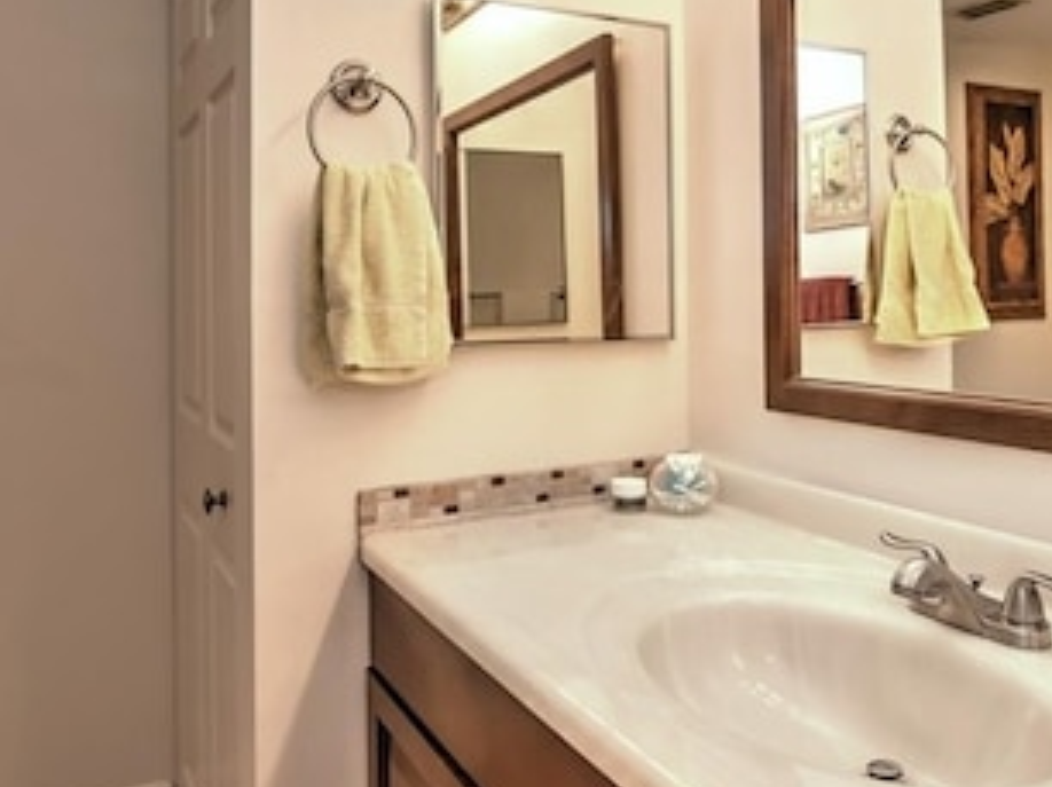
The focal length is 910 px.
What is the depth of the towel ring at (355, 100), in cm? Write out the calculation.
Opposite edges: (304, 127), (418, 127)
Real size ≈ 16.1 cm
Apparent size = 418 − 304 = 114 px
Depth = focal length × real size / apparent size = 910 × 16.1 / 114 = 128.5 cm
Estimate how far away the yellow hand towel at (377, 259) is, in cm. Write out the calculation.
Opposite edges: (371, 163), (392, 384)
Real size ≈ 30.0 cm
Apparent size = √((392 − 371)² + (384 − 163)²) = 222 px
Depth = focal length × real size / apparent size = 910 × 30.0 / 222 = 123.0 cm
